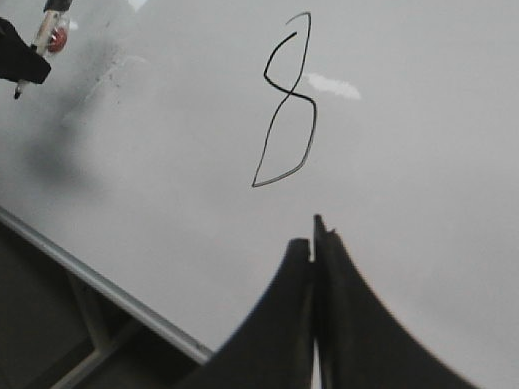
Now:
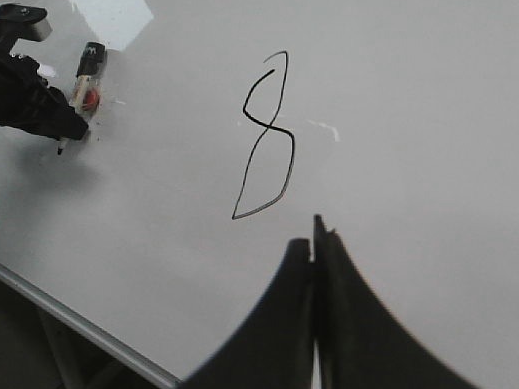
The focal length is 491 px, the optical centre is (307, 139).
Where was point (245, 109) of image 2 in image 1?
[266, 74]
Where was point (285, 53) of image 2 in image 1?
[308, 14]
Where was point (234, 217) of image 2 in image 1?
[254, 185]
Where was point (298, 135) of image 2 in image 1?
[320, 102]
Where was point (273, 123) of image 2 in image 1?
[295, 89]
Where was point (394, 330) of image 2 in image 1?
on the gripper
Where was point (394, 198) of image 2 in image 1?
[418, 172]
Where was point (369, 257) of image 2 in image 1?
[390, 231]
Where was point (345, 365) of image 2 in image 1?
on the gripper
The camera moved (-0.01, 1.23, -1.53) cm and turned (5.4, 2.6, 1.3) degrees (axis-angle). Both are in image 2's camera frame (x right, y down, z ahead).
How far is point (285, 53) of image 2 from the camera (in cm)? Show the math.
Match in image 1: (308, 14)
Lens distortion: small
Without the rotation = (308, 14) rotated by (-5.4, -2.6, -1.3) degrees = (284, 62)
Shift in y = 62 - 53 = 9 px, too small to triangulate
Estimated depth: about 48.3 cm
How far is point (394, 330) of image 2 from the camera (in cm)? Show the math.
Match in image 1: it moves with the camera, so can't triangulate
Estimated depth: about 7.5 cm
